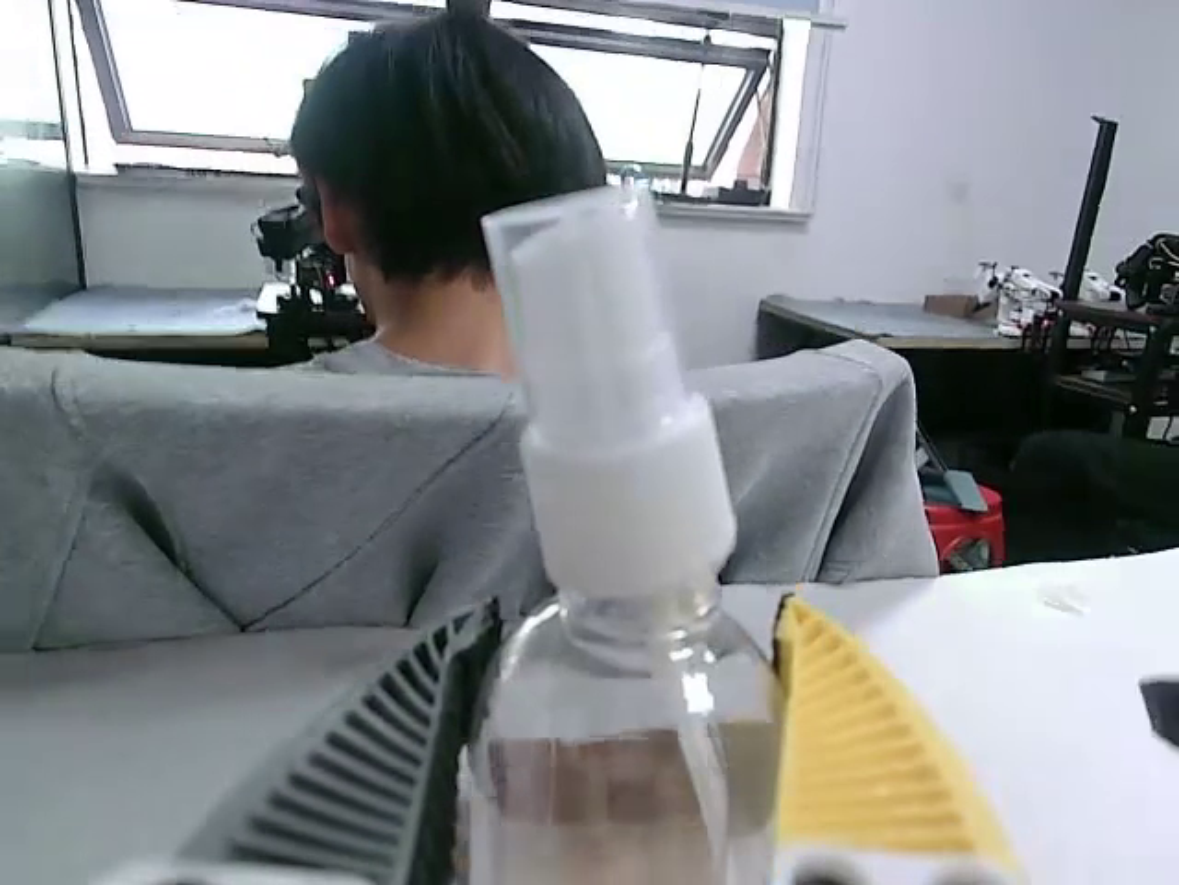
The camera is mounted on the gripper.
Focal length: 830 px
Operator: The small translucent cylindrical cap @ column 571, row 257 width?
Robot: 0.7 inches.
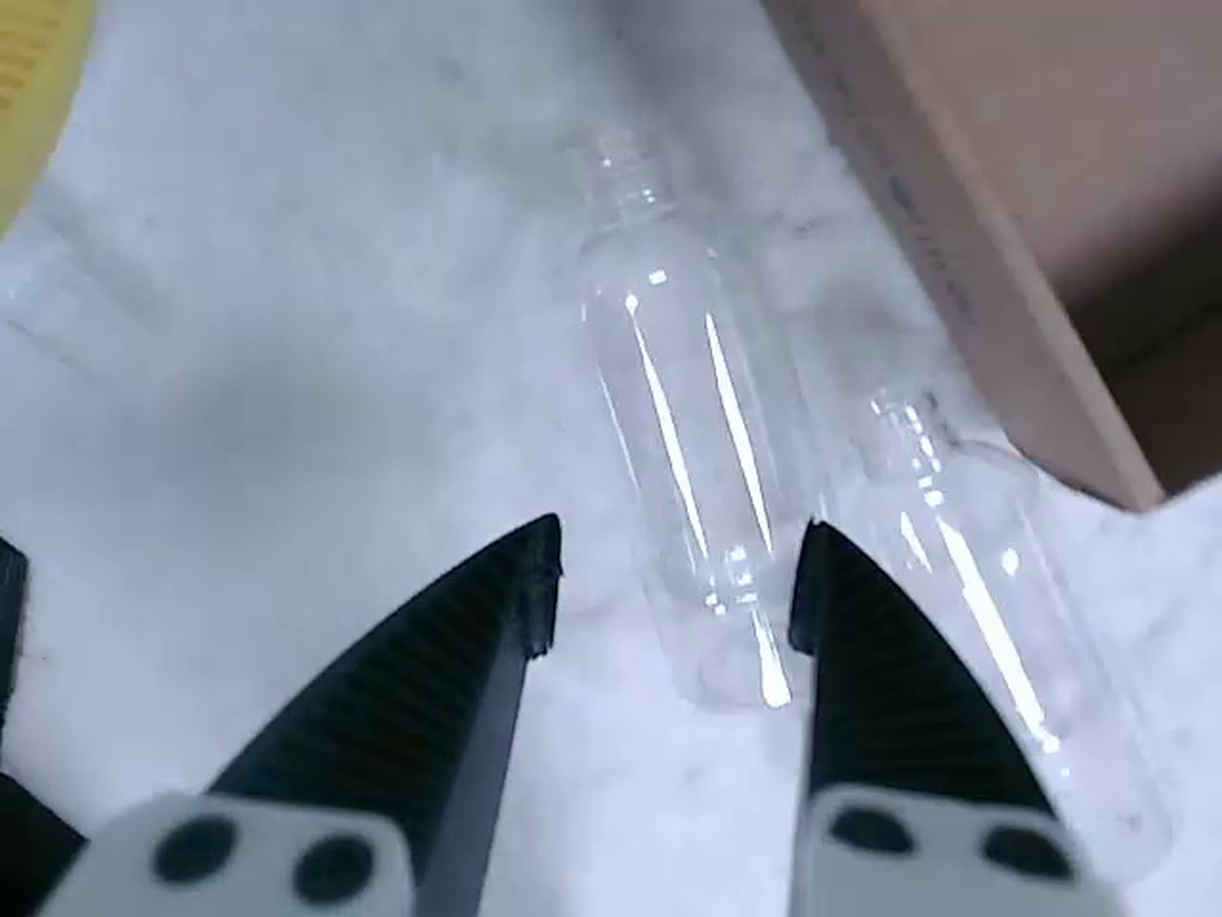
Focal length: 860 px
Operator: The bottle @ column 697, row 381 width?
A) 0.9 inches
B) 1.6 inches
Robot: B
